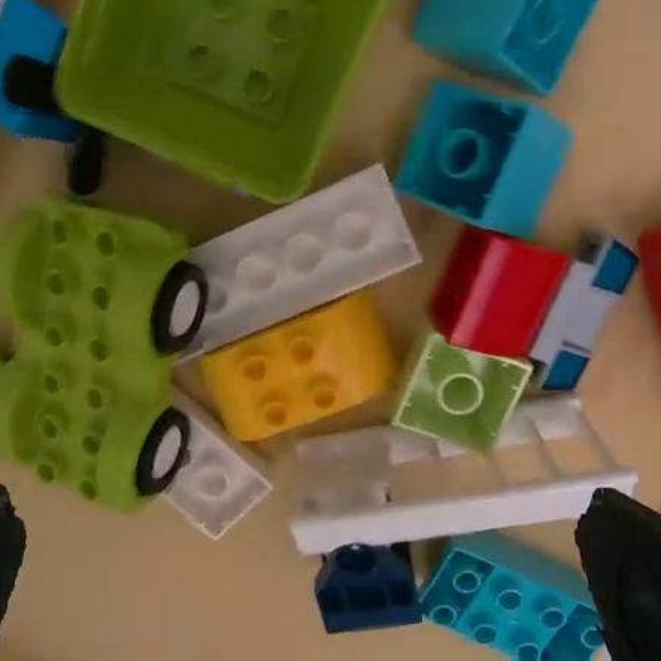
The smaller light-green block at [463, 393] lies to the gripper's right.
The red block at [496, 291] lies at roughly 16.1 cm from the camera.
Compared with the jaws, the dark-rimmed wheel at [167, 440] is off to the left.
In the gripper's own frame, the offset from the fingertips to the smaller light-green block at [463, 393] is 5.1 cm to the right, 3.0 cm down and 7.9 cm forward.
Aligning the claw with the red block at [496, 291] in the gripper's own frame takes 5.5 cm to the right and 0.6 cm up.
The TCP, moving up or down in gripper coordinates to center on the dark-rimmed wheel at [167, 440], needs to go 4.5 cm down.
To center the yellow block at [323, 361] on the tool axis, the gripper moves 0.8 cm to the right and 2.1 cm down.
